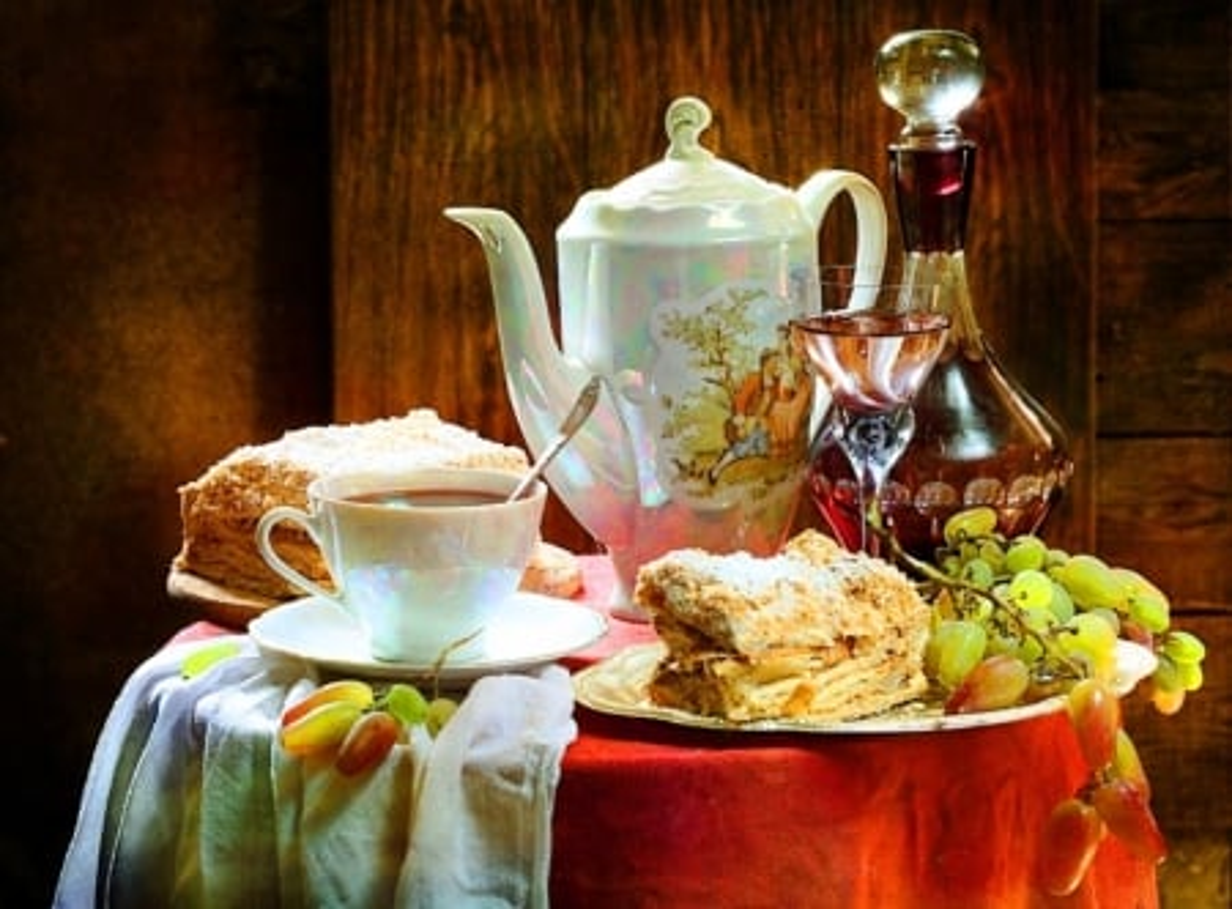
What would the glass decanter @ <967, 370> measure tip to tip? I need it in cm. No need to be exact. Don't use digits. twenty-three centimetres
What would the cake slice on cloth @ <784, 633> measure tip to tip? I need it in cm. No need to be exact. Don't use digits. eleven centimetres
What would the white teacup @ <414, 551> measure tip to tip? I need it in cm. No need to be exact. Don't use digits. eleven centimetres
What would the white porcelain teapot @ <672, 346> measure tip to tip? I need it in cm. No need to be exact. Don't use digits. twenty-three centimetres
